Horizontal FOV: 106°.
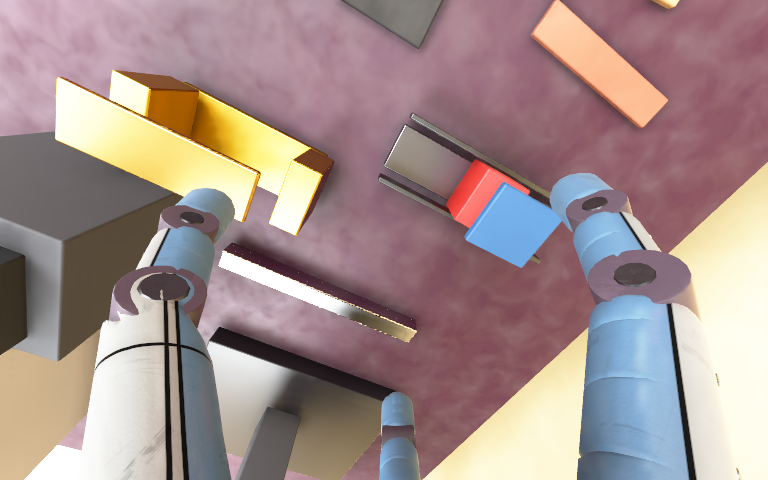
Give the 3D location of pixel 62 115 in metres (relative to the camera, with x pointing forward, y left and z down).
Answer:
(0.173, 0.192, -0.074)

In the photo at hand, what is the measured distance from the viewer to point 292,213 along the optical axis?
0.28 m

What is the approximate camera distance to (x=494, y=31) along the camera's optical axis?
0.919ft

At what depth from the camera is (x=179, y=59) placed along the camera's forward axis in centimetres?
29.3

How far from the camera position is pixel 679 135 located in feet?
1.05

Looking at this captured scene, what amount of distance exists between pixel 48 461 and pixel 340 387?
7.381 feet

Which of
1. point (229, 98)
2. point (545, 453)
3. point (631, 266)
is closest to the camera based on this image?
point (631, 266)

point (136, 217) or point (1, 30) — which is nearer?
point (136, 217)

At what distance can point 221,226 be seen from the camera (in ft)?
0.34

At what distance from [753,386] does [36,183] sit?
84.5cm

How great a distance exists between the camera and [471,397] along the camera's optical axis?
0.51 m

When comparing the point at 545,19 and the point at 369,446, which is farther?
the point at 369,446

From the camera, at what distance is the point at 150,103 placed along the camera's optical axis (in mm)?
240

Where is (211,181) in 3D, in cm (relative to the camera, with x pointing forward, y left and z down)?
(18.9, 11.3, -3.8)

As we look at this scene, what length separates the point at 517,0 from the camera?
27.0cm

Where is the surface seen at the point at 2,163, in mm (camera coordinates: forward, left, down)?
(210, 277, -56)

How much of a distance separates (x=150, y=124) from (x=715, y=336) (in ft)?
2.55

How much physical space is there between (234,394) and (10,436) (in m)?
0.25

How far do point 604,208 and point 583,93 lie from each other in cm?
29.6

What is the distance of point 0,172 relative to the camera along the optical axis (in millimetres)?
203

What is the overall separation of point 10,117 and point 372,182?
1.323ft

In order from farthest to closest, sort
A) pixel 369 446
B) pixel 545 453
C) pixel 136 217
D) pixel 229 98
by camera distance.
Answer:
1. pixel 545 453
2. pixel 369 446
3. pixel 229 98
4. pixel 136 217

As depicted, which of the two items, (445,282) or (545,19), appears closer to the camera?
(545,19)
